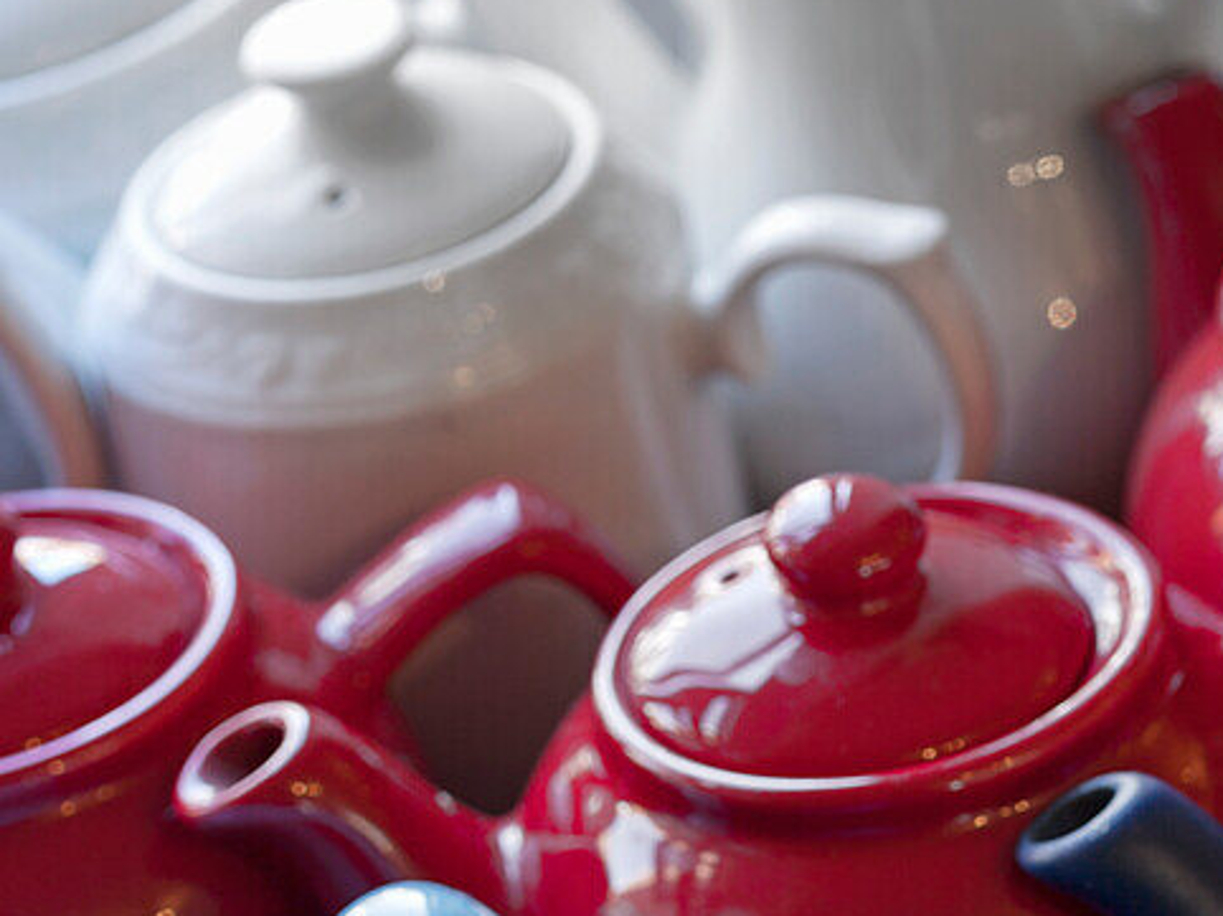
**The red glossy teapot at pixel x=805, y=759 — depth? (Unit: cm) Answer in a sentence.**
Along the camera's viewing axis, the red glossy teapot at pixel x=805, y=759 is 74.4cm out.

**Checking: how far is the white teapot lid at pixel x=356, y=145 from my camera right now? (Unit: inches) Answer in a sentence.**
The z-distance from the camera to the white teapot lid at pixel x=356, y=145 is 34.9in.

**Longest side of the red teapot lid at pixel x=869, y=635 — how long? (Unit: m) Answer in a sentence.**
Tip to tip, the red teapot lid at pixel x=869, y=635 measures about 0.094m.

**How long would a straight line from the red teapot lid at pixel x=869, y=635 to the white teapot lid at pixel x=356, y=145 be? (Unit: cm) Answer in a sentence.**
The red teapot lid at pixel x=869, y=635 and the white teapot lid at pixel x=356, y=145 sit about 20.1cm from each other.

